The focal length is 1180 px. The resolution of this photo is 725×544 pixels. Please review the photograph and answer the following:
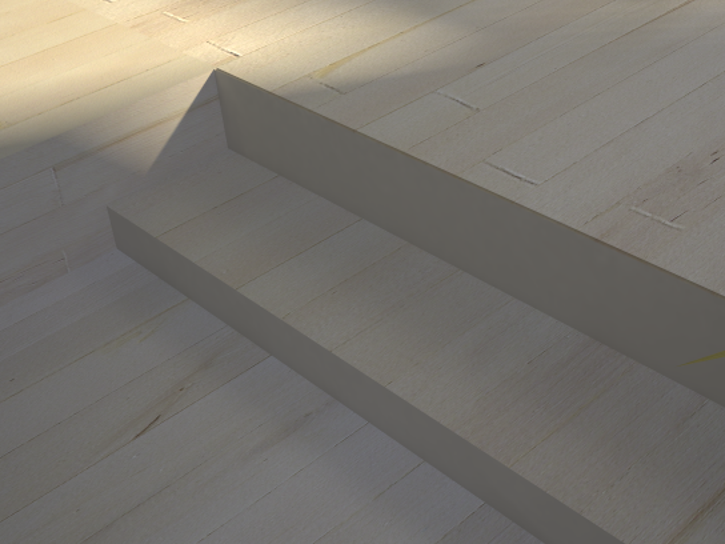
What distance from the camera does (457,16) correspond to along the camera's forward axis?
2.31 metres

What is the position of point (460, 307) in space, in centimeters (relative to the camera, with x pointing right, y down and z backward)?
(15, 5, -181)

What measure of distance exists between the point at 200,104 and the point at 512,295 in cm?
76

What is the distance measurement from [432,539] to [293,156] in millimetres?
815

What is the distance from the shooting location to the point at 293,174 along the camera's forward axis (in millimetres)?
2163

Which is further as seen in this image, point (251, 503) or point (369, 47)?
point (369, 47)

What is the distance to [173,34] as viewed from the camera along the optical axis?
7.80 ft

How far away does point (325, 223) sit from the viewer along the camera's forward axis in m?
2.05

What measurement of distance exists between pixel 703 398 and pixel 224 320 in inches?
31.7

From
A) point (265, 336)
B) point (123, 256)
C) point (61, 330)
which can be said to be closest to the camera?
point (265, 336)

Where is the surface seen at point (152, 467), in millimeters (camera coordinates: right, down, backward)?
(-297, 274, -1745)

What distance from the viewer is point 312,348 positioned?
180cm

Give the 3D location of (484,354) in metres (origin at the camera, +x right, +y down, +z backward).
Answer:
(0.18, 0.12, -1.72)

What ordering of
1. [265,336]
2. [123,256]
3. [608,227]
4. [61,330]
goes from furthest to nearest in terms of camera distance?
[123,256] > [61,330] > [265,336] > [608,227]

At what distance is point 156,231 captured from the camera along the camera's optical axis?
6.85 feet

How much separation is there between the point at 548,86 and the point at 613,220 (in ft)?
1.45

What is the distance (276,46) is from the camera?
2278 mm

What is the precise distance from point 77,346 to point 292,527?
1.89 feet

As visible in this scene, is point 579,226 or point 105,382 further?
point 105,382

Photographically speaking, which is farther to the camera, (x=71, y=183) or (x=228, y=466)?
(x=71, y=183)

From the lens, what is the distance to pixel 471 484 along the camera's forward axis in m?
1.62

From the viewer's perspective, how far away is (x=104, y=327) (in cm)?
203

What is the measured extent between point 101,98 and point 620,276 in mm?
1045
